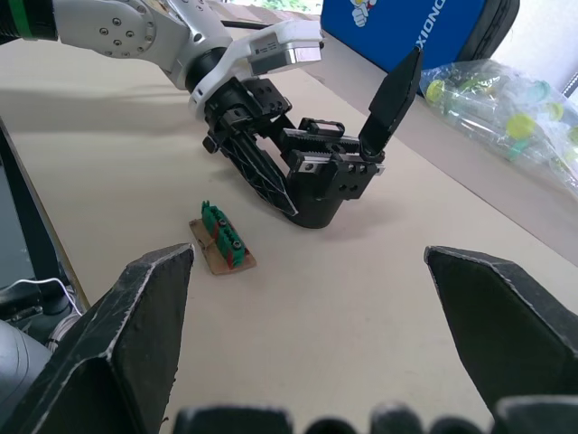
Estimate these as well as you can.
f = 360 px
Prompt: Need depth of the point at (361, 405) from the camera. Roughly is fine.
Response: Around 18 cm.

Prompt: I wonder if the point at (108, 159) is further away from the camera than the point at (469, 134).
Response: no

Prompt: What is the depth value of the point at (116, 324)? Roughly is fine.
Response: The camera is 6 cm from the point at (116, 324).

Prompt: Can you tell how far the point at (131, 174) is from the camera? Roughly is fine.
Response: Roughly 26 cm from the viewpoint.

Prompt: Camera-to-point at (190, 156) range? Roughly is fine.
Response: Estimated at 30 cm.

